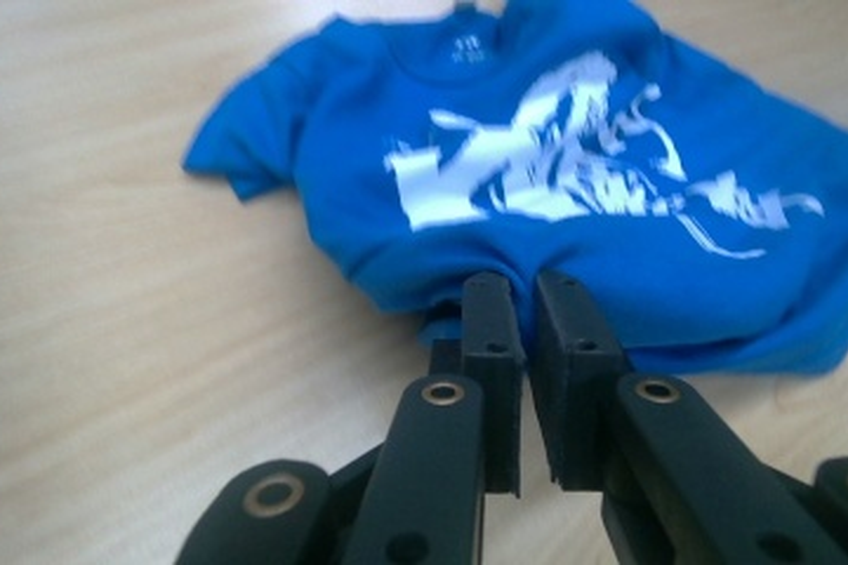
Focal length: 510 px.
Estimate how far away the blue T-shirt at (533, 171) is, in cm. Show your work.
Actual size ≈ 28.0 cm
Endpoints: (306, 35), (841, 356)
Size in the image = sqrt((841 - 306)^2 + (356 - 35)^2) = 624 px
Distance from the camera = focal length * actual size / size in the image = 510 * 28.0 / 624 = 22.9 cm
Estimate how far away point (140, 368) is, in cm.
17.6
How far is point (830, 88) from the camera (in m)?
0.333
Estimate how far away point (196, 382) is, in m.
0.176
